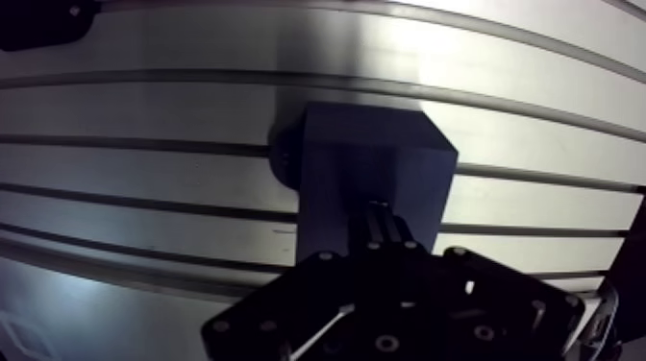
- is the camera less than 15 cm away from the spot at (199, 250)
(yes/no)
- no
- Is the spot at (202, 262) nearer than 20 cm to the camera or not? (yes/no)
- no
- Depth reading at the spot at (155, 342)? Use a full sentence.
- From the lens, the spot at (155, 342) is about 32.8 cm away.
